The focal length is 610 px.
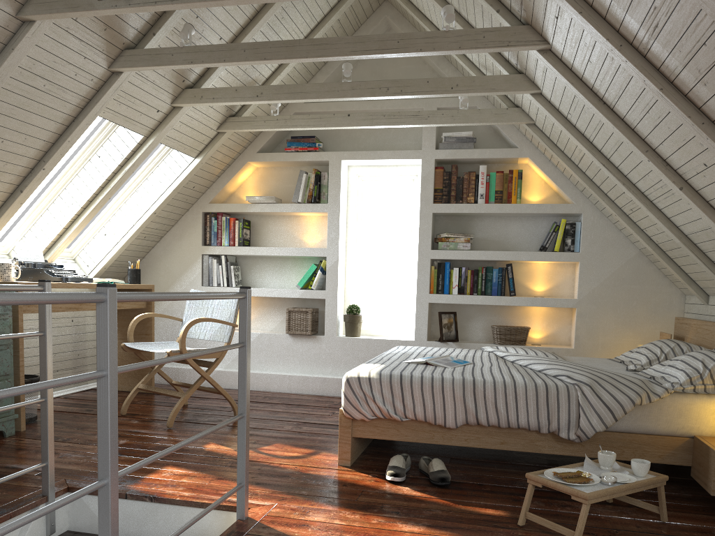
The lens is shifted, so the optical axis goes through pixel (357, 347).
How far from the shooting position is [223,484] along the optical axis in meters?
2.56

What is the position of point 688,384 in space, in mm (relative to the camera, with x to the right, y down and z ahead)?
(1379, 155, 2560)

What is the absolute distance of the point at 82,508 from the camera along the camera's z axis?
2475mm

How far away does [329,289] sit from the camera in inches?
185

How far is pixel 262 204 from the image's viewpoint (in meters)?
4.75

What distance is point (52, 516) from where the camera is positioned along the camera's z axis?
2.38 metres

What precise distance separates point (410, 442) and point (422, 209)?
1.91 m

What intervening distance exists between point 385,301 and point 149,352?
6.11 feet

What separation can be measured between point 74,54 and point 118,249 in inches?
73.2

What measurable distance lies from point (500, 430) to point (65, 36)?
8.52ft

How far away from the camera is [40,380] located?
2.32m

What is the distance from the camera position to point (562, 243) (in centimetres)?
447

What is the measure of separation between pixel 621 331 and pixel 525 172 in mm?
1335

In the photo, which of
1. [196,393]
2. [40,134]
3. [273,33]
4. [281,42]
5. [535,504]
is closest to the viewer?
[535,504]

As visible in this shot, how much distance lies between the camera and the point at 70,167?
12.4 ft

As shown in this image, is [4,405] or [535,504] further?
[4,405]

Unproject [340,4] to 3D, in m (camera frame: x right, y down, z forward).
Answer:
(-0.11, -2.24, 4.00)

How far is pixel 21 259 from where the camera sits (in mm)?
3694

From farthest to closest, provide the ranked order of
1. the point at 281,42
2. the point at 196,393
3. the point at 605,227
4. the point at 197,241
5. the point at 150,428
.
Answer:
the point at 197,241, the point at 196,393, the point at 605,227, the point at 150,428, the point at 281,42

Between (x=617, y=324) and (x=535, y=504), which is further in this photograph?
(x=617, y=324)

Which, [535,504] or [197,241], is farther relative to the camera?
[197,241]

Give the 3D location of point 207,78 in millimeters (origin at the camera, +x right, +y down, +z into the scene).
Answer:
(-888, -1590, 3623)

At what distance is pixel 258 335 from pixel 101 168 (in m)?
1.67
